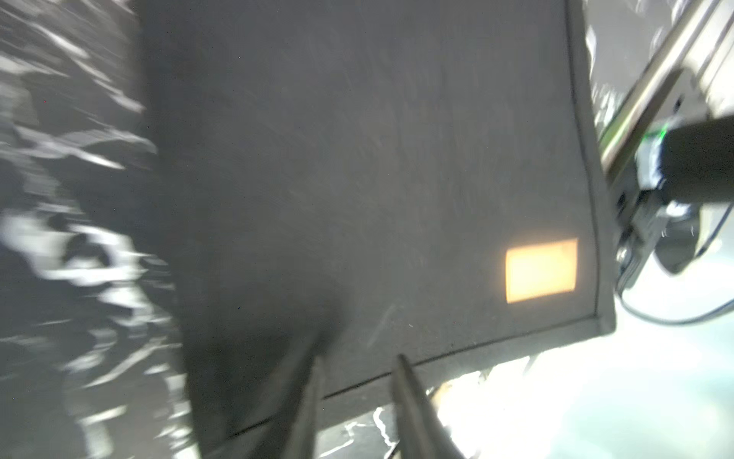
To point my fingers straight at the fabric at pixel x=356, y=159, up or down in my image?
up

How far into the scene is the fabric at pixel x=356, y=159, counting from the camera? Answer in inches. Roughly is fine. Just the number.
5

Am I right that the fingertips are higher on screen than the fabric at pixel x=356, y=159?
no

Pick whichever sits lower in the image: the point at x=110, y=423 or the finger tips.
the point at x=110, y=423

